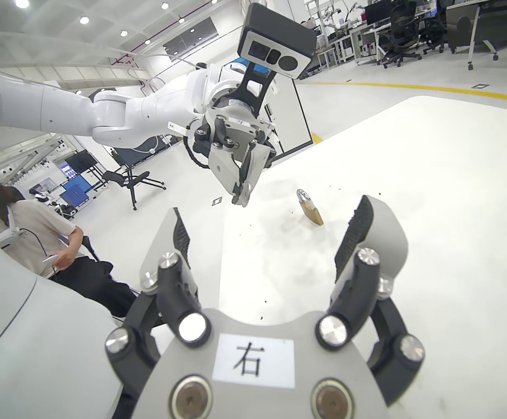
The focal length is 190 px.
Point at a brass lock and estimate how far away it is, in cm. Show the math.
Location: (310, 209)
Edge pixels: (297, 189), (319, 225)
Span in the image = √((319 − 297)² + (225 − 189)²) = 42 px
Physical span ≈ 6.8 cm
Depth = focal length × physical span ÷ span in the image = 190 × 6.8 ÷ 42 = 30.8 cm
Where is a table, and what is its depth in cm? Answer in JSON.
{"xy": [435, 179], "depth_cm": 25.7}
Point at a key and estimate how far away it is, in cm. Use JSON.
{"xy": [244, 191], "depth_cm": 16.3}
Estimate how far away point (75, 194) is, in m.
4.76
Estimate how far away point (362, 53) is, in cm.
482.0
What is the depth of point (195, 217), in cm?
254.9
